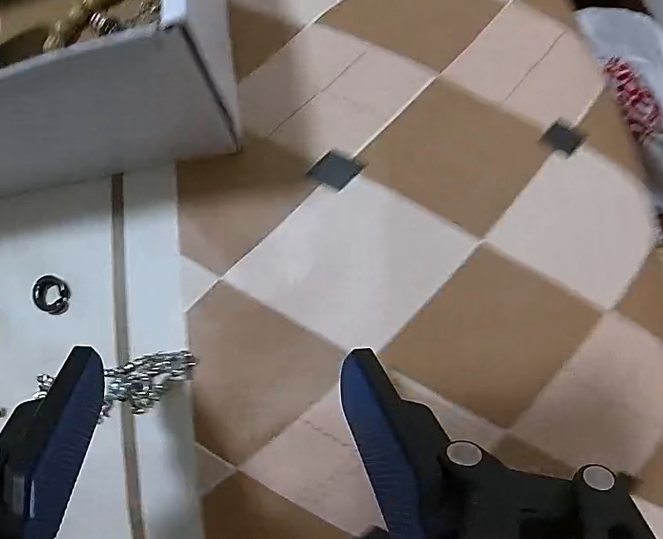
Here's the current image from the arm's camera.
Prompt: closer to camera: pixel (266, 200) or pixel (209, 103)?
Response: pixel (209, 103)

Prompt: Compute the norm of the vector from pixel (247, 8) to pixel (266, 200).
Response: 8.2cm

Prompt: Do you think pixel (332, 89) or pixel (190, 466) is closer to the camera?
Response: pixel (190, 466)

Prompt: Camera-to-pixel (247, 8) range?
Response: 16.9cm

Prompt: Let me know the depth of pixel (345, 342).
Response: 14.5cm

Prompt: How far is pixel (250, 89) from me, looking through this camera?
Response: 16.2cm

